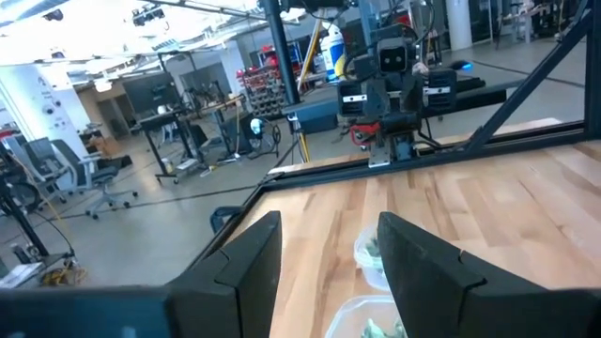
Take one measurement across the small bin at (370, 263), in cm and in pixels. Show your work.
Real size ≈ 7.2 cm
Edge pixels: (362, 231), (375, 288)
Apparent size = √((375 - 362)² + (288 - 231)²) = 58 px
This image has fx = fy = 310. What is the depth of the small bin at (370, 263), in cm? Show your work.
Distance from the camera = focal length × real size / apparent size = 310 × 7.2 / 58 = 38.5 cm
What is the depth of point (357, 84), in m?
0.513
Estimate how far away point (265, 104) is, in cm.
393.2
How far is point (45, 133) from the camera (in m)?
4.110
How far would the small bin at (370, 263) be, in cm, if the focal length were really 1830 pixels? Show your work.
Distance from the camera = focal length × real size / apparent size = 1830 × 7.2 / 58 = 227.2 cm
